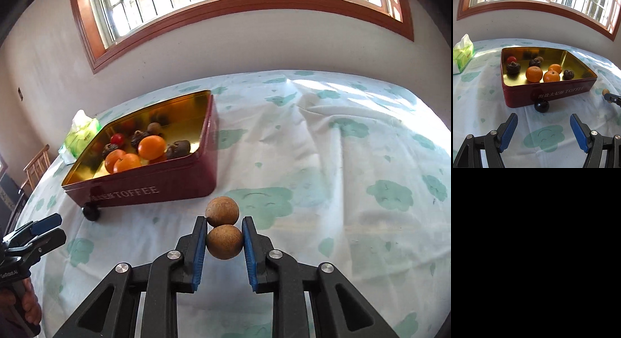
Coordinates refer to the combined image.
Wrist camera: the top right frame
Q: Looking at the picture, what's the actual width of the dark plum at <541, 106>?
A: About 27 millimetres
Q: What's the range from the camera to the red toffee tin at <550, 94>?
A: About 169 millimetres
